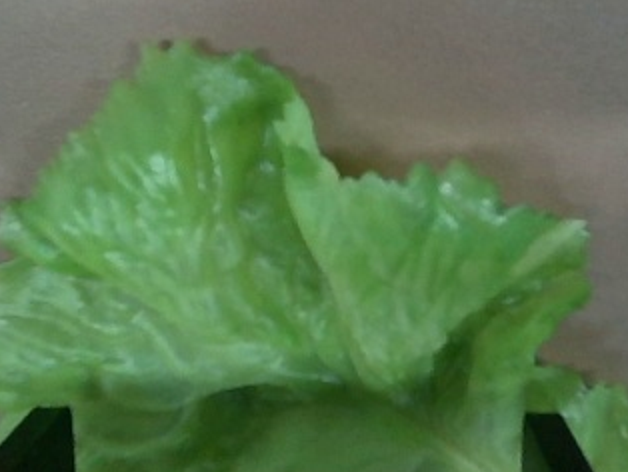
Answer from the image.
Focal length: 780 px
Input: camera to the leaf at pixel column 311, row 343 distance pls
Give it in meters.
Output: 0.156
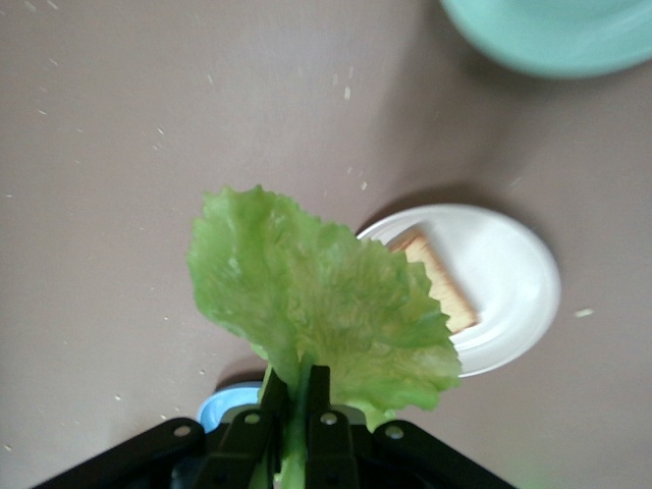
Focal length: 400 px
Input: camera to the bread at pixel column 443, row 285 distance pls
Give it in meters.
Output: 0.350
